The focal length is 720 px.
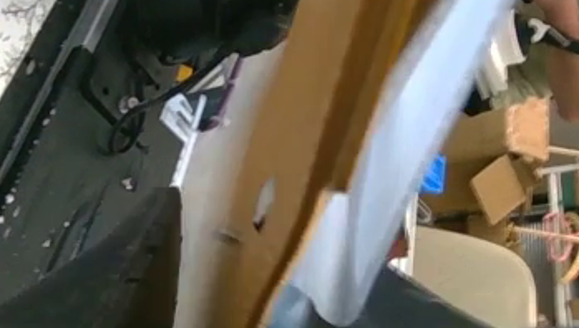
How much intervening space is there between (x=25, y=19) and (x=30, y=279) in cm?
15.8

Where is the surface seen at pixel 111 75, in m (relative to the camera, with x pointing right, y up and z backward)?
(-0.122, 0.061, -0.480)

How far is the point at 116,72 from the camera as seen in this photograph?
0.484m

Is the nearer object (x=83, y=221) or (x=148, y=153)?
(x=83, y=221)

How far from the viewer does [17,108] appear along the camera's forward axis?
0.415 m

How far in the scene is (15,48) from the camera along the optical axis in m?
0.420

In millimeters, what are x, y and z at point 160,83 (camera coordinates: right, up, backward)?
(-97, 60, -522)

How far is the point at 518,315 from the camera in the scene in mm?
1622

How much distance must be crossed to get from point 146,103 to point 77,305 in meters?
0.429

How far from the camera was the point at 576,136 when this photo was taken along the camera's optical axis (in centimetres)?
422.2

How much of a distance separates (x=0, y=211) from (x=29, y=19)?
0.123 metres

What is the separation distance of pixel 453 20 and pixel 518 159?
3.546 m

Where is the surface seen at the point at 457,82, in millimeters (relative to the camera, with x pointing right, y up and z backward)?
(17, 9, -76)

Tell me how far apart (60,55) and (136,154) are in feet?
0.296

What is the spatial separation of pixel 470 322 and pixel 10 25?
398mm

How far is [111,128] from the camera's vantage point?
480mm

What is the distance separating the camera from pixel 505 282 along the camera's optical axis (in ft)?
5.491

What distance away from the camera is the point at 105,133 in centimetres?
47.6

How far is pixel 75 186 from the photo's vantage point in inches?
17.52
